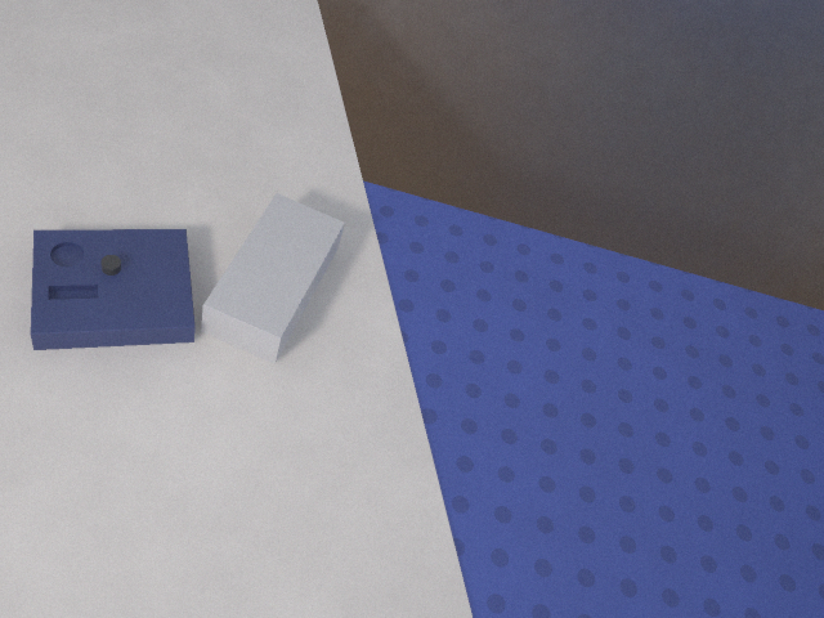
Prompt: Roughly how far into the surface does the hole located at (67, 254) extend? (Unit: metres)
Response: 0.004 m

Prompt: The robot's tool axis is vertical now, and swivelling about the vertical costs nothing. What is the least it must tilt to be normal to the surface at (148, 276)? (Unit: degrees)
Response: 0°

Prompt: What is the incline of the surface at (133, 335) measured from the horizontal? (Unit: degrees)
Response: 88°

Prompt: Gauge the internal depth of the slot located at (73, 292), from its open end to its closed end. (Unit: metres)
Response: 0.006 m

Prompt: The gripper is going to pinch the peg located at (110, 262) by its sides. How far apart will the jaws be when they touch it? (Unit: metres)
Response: 0.013 m

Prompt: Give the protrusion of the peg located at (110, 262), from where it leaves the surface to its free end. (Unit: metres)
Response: 0.007 m

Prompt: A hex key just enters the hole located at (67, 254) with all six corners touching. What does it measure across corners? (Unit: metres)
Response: 0.021 m

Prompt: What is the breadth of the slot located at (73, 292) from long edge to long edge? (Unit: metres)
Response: 0.011 m

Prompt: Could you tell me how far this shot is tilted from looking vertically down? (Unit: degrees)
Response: 38°

